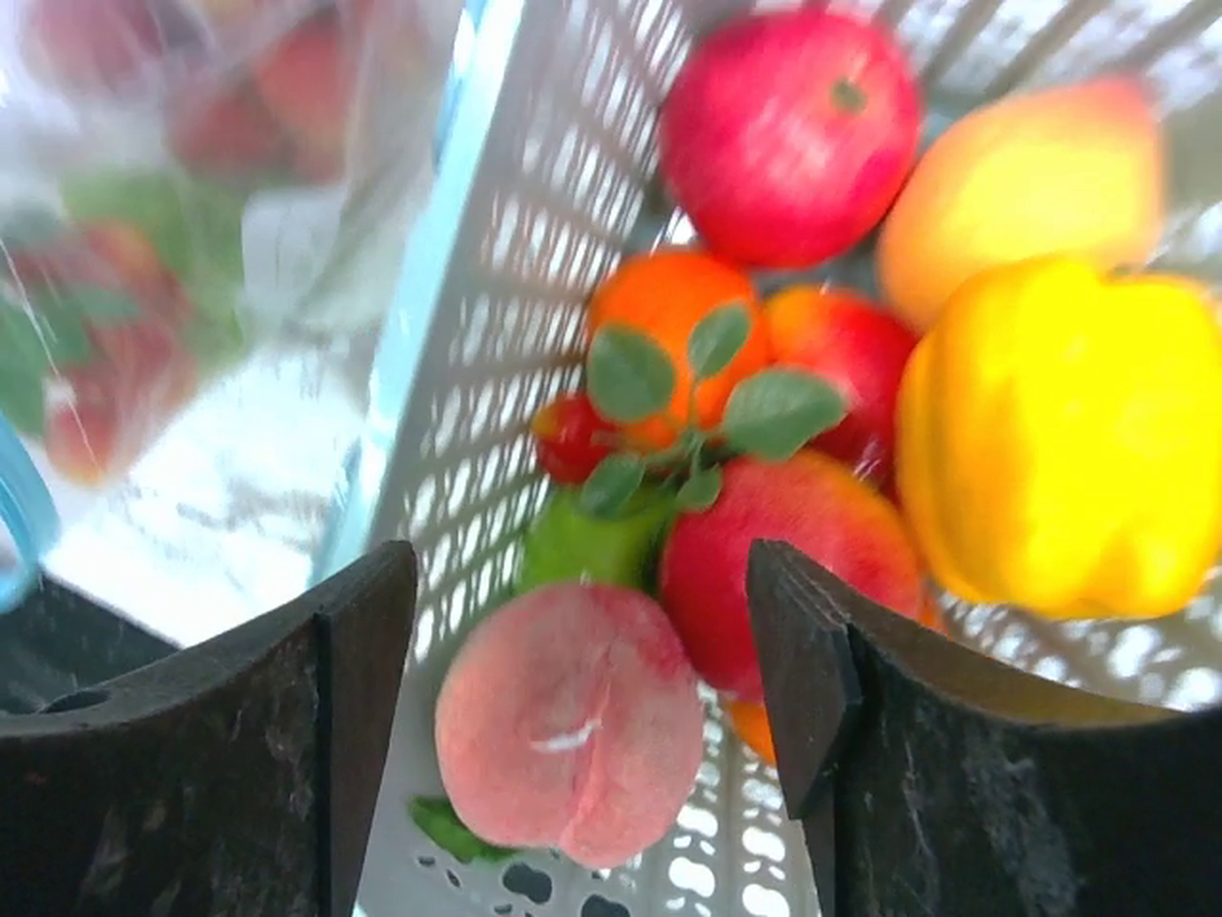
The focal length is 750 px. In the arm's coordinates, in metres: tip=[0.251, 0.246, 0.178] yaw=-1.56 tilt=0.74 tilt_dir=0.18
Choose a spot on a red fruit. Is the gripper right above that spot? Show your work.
Red fruit: at (791, 113)
Spot straight below the gripper: (628, 481)
Error right in the picture ≈ 0.045 m
Error up in the picture ≈ 0.105 m
Picture right, in the arm's axes = (cos(yaw), sin(yaw)) = (cos(-1.56), sin(-1.56)) = (0.011, -1.000)
Picture up, in the arm's axes = (-sin(yaw), cos(yaw)) = (1.000, 0.011)
Move = error right × picture right + error up × picture up = 0.045 × (0.011, -1.000) + 0.105 × (1.000, 0.011) = (0.105, -0.044) m
New position = tip + move = (0.251, 0.246) + (0.105, -0.044) = (0.356, 0.202) m
Distance to move = √(0.105² + (-0.044)²) = 0.114 m
Lined up (within 0.02 m)? 0.114 ≥ 0.02, so no
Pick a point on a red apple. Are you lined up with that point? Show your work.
Red apple: at (829, 333)
Spot straight below the gripper: (628, 481)
Error right in the picture ≈ 0.060 m
Error up in the picture ≈ 0.044 m
Picture right, in the arm's axes = (cos(yaw), sin(yaw)) = (cos(-1.56), sin(-1.56)) = (0.011, -1.000)
Picture up, in the arm's axes = (-sin(yaw), cos(yaw)) = (1.000, 0.011)
Move = error right × picture right + error up × picture up = 0.060 × (0.011, -1.000) + 0.044 × (1.000, 0.011) = (0.045, -0.060) m
New position = tip + move = (0.251, 0.246) + (0.045, -0.060) = (0.296, 0.186) m
Distance to move = √(0.045² + (-0.060)²) = 0.075 m
Lined up (within 0.02 m)? 0.075 ≥ 0.02, so no
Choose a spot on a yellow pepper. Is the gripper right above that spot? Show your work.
Yellow pepper: at (1058, 459)
Spot straight below the gripper: (628, 481)
Error right in the picture ≈ 0.099 m
Error up in the picture ≈ 0.017 m
Picture right, in the arm's axes = (cos(yaw), sin(yaw)) = (cos(-1.56), sin(-1.56)) = (0.011, -1.000)
Picture up, in the arm's axes = (-sin(yaw), cos(yaw)) = (1.000, 0.011)
Move = error right × picture right + error up × picture up = 0.099 × (0.011, -1.000) + 0.017 × (1.000, 0.011) = (0.018, -0.099) m
New position = tip + move = (0.251, 0.246) + (0.018, -0.099) = (0.269, 0.147) m
Distance to move = √(0.018² + (-0.099)²) = 0.101 m
Lined up (within 0.02 m)? 0.101 ≥ 0.02, so no
